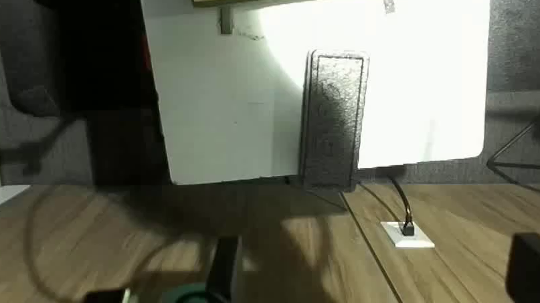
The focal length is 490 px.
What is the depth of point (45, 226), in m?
1.16
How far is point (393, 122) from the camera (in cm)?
45.7
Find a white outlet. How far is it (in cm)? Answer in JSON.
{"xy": [413, 243], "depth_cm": 106.5}
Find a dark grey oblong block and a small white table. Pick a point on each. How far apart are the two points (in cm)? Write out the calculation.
Dark grey oblong block: at (335, 122), depth ≈ 44.9 cm
Small white table: at (230, 122), depth ≈ 45.5 cm
Gap in the image plane ≈ 9.7 cm
Depth gap = 45.5 − 44.9 = 0.6 cm
Distance = √(gap in the image plane² + depth gap²) = √(9.7² + 0.6²) = 9.7 cm
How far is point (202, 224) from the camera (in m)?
1.18
